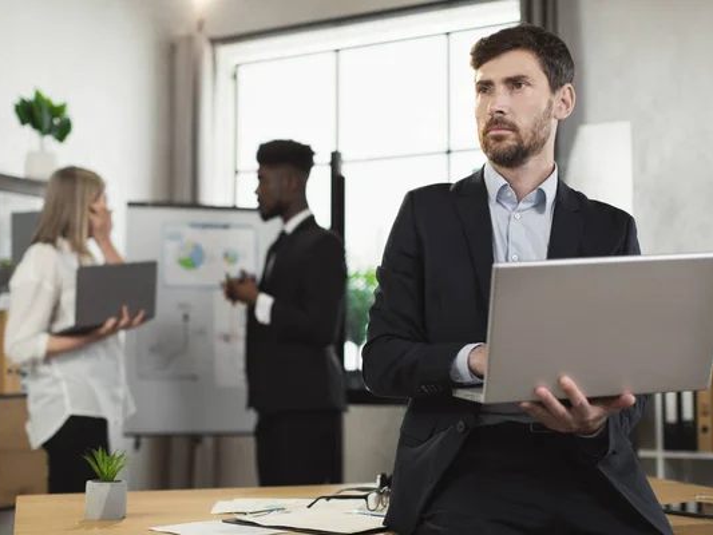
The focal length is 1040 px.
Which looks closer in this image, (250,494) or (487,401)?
(487,401)

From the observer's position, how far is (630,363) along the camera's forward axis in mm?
1456

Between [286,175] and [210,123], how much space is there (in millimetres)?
2158

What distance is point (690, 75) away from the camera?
4.71 metres

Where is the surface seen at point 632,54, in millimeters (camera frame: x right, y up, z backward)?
(1286, 996, -4850)

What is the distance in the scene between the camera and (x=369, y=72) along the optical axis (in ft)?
18.3

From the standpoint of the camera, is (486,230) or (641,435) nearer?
(486,230)

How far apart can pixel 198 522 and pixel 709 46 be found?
12.1 feet

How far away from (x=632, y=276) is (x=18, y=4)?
432 cm

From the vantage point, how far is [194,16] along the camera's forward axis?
599 centimetres

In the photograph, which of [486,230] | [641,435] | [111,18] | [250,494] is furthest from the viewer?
[111,18]

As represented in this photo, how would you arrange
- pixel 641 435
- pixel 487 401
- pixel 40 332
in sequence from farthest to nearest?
pixel 641 435 → pixel 40 332 → pixel 487 401

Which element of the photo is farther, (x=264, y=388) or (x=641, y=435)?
(x=641, y=435)

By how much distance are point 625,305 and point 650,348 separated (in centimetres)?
9

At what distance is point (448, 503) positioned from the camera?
156cm

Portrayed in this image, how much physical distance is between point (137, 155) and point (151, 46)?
2.15ft

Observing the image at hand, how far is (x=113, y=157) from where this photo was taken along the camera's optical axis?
217 inches

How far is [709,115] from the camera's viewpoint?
4659 mm

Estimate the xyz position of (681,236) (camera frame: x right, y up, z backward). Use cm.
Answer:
(146, 14, -468)

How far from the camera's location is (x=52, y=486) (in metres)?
3.42

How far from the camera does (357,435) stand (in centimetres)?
525

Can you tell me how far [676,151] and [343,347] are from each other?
175 cm

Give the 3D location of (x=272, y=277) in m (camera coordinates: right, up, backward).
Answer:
(-0.31, -0.04, -3.89)
